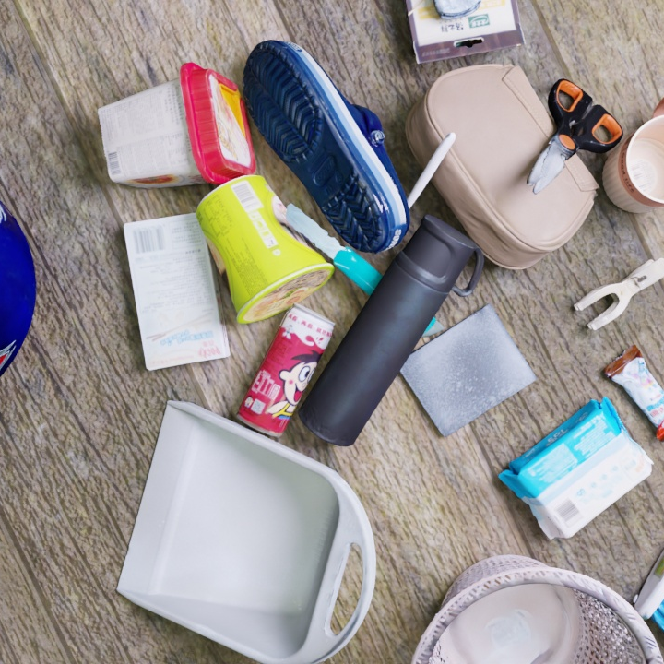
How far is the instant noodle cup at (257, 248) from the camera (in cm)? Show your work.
Opposite edges: (229, 180), (292, 305)
True size parallel to the image plane ≈ 14.2 cm
Size in the image = √((292 - 229)² + (305 - 180)²) = 140 px
Focal length ≈ 850 px
Distance = focal length · true size / size in the image = 850 · 14.2 / 140 = 86.2 cm
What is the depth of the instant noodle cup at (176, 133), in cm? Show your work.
Opposite edges: (99, 125), (248, 125)
True size parallel to the image plane ≈ 15.0 cm
Size in the image = 248 - 99 = 149 px
Distance = focal length · true size / size in the image = 850 · 15.0 / 149 = 85.6 cm
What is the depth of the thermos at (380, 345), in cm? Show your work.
Opposite edges: (464, 234), (320, 438)
True size parallel to the image plane ≈ 25.1 cm
Size in the image = √((464 - 320)² + (438 - 234)²) = 250 px
Distance = focal length · true size / size in the image = 850 · 25.1 / 250 = 85.3 cm
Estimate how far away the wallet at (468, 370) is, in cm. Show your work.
Opposite edges: (418, 401), (514, 342)
True size parallel to the image plane ≈ 12.0 cm
Size in the image = √((514 - 418)² + (401 - 342)²) = 113 px
Distance = focal length · true size / size in the image = 850 · 12.0 / 113 = 90.3 cm
